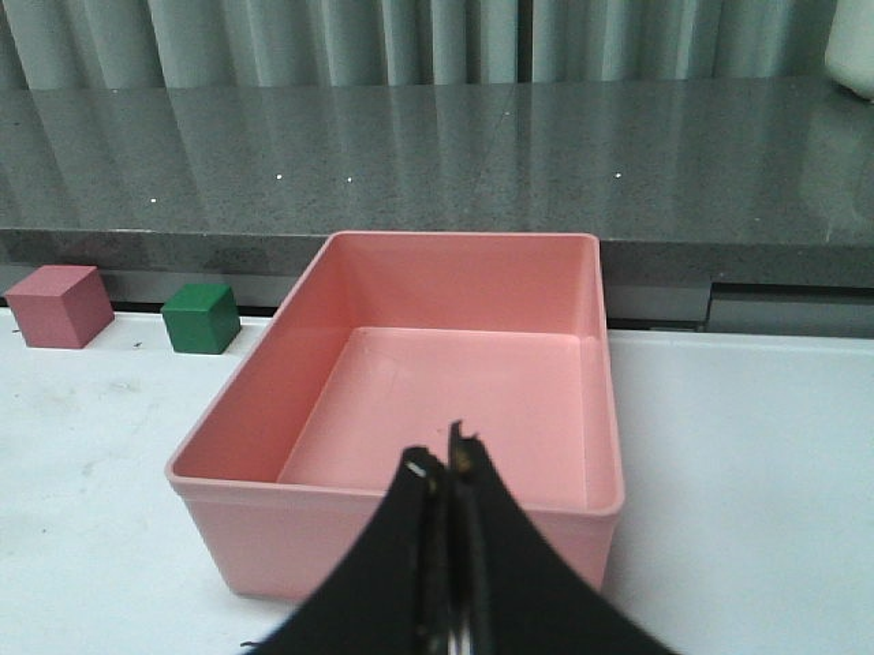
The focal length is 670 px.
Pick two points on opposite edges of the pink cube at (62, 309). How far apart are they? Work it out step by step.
Physical size ≈ 9.4 cm
Opposite edges: (43, 266), (80, 347)
Size in pixels = √((80 - 43)² + (347 - 266)²) = 89 px
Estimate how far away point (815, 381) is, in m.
0.556
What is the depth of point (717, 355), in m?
0.596
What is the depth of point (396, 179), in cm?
76.4
